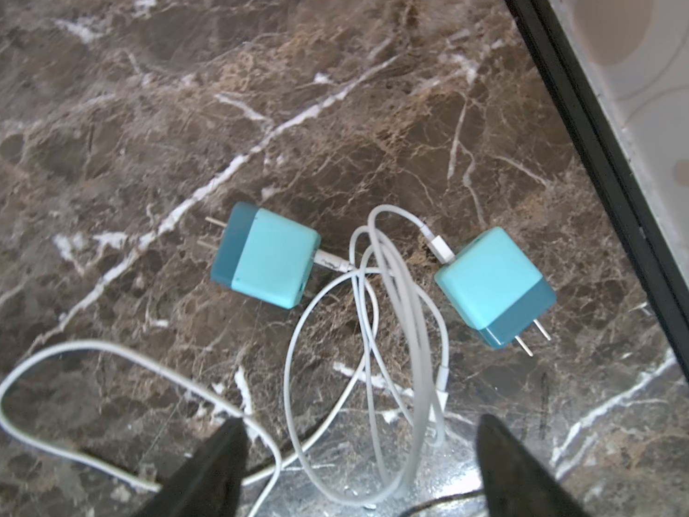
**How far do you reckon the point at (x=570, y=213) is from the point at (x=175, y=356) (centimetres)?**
I get 24.2 cm.

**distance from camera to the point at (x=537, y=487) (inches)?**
Roughly 2.5 in from the viewpoint.

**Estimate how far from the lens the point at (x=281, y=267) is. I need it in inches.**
It's 6.3 in away.

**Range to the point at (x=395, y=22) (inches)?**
Somewhere near 7.4 in.

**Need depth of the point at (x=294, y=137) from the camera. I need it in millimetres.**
The point at (x=294, y=137) sits about 189 mm away.

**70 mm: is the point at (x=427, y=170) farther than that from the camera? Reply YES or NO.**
YES

